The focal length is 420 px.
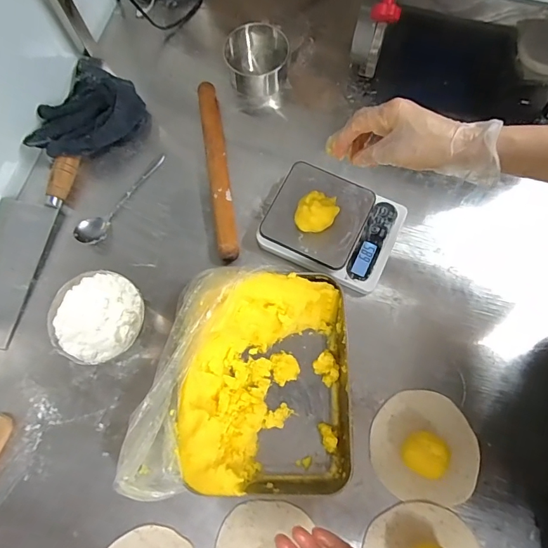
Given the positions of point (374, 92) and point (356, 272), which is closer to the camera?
point (356, 272)

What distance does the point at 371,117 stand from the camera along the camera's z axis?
0.430m

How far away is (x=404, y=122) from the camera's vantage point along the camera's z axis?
16.22 inches

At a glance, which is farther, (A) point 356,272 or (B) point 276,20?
(B) point 276,20

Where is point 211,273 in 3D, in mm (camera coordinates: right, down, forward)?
(-78, -1, 519)

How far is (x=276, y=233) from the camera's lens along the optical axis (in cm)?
55.4

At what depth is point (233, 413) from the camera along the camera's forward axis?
49.6 centimetres

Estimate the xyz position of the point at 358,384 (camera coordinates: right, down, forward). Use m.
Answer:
(0.108, 0.141, 0.530)

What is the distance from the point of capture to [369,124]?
435 millimetres

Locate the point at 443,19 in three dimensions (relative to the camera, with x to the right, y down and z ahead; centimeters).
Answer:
(30.1, -45.2, 73.9)

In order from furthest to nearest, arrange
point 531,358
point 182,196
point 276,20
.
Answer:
point 276,20
point 182,196
point 531,358

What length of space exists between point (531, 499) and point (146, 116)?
0.720m

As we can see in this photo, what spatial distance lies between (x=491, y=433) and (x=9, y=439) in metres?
0.590

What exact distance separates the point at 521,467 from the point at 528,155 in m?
0.356

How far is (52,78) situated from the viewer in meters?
0.674

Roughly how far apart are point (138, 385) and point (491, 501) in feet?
1.458

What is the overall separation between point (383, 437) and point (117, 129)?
1.828ft

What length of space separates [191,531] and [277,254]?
35.1 centimetres

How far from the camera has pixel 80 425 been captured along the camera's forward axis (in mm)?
522

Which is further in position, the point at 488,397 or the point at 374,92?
the point at 374,92

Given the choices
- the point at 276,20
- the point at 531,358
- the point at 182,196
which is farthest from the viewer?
the point at 276,20

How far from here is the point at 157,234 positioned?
0.595 metres

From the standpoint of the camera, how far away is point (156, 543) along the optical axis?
48.0 cm
